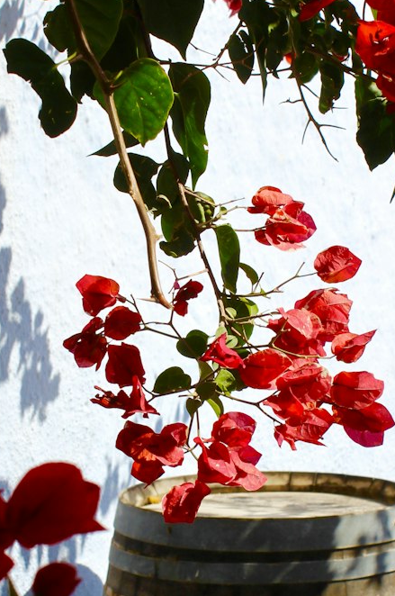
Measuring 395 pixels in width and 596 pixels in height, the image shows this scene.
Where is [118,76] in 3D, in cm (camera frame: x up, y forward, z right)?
(19, 109, -7)

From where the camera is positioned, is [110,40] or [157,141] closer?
[110,40]

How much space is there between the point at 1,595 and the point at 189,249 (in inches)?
35.3

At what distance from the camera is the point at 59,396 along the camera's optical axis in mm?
2180

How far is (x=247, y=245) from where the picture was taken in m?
2.59

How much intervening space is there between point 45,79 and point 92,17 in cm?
16

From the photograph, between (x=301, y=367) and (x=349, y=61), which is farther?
(x=349, y=61)

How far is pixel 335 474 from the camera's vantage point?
85.5 inches

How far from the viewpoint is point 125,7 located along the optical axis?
4.33 ft

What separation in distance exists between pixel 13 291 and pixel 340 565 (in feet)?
2.42

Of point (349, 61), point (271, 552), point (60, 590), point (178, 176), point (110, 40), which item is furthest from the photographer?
point (349, 61)

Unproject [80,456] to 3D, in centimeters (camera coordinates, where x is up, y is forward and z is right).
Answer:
(-29, 222, -21)

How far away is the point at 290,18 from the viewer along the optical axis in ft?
5.08

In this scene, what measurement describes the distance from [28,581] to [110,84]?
118cm

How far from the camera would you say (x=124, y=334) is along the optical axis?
3.82 feet

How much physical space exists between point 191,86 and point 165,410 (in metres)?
1.18

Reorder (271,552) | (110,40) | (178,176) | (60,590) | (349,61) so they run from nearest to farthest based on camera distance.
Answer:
(60,590) → (110,40) → (178,176) → (271,552) → (349,61)

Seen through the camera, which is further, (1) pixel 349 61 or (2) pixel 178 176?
(1) pixel 349 61

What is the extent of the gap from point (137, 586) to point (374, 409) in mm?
764

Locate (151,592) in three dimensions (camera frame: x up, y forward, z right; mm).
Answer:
(-434, 1776, -67)

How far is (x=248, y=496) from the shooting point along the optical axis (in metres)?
2.10

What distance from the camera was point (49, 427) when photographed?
2.15 m

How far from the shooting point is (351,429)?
3.88ft
